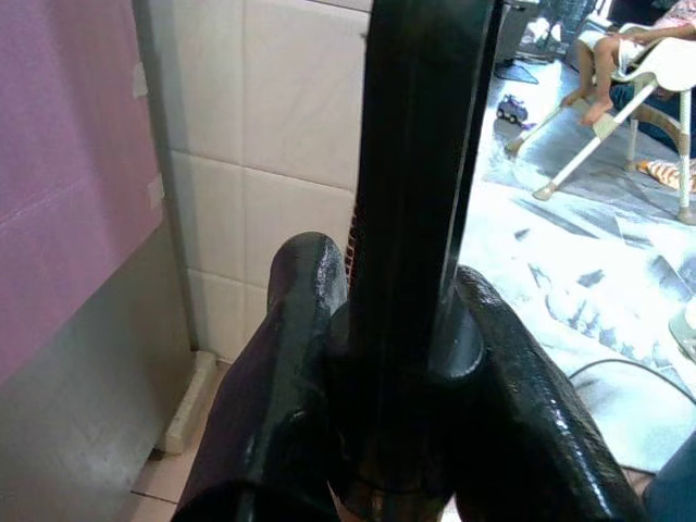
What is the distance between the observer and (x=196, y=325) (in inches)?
35.87

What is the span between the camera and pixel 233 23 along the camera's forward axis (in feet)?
1.78

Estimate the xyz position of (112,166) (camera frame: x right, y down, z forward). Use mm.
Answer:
(-256, -100, 474)

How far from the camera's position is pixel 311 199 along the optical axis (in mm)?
671

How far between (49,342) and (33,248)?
0.10 m

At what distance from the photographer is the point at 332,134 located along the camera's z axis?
1.969 feet

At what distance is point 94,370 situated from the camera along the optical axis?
0.52 metres

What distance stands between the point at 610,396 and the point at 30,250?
1.16 m

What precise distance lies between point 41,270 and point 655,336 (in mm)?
1417

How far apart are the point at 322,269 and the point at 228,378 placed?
29 millimetres

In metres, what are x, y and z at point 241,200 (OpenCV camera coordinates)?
(-0.172, -0.094, 0.702)

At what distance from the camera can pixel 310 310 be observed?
0.231 feet

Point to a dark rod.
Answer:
(419, 208)

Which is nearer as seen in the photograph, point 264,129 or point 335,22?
point 335,22

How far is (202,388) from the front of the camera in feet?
2.82

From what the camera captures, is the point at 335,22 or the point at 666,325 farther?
the point at 666,325

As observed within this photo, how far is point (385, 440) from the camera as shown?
62mm

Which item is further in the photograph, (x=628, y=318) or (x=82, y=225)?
(x=628, y=318)
